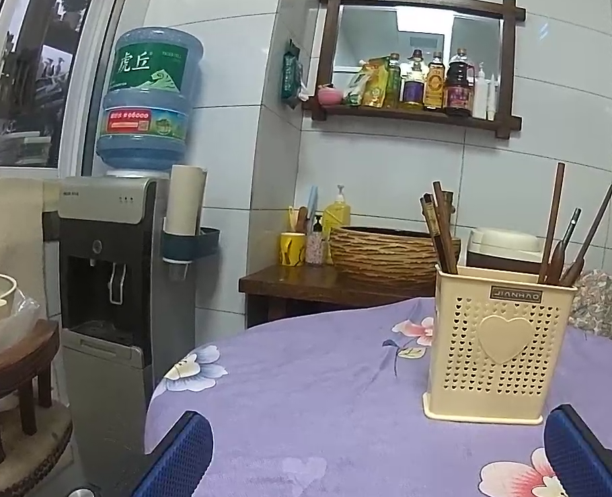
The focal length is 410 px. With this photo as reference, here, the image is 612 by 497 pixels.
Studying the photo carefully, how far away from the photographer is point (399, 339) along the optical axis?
63.2 cm

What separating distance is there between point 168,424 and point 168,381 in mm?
97

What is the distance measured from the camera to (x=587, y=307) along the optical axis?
0.863 meters

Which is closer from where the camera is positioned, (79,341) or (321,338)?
(321,338)

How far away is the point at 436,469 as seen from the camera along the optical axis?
0.976ft

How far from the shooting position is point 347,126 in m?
1.467

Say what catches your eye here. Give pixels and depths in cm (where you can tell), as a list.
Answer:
- cream perforated utensil holder (498, 344): 36.2 cm
- wicker basket (382, 253): 104.2 cm
- water dispenser (109, 273)

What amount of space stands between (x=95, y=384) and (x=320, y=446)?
0.930 meters

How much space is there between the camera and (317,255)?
1382 mm

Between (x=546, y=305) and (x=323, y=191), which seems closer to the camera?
(x=546, y=305)

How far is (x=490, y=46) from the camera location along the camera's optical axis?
1309 millimetres

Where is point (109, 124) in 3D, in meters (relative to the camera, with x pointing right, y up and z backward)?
(-0.523, 0.330, -0.967)

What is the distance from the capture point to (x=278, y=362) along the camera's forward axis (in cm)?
52.2

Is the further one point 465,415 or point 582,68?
point 582,68

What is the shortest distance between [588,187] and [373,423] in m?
1.361

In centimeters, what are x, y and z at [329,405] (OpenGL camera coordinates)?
(2.1, -16.5, -41.4)

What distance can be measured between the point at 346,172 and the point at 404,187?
218mm

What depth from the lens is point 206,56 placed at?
1.154 m
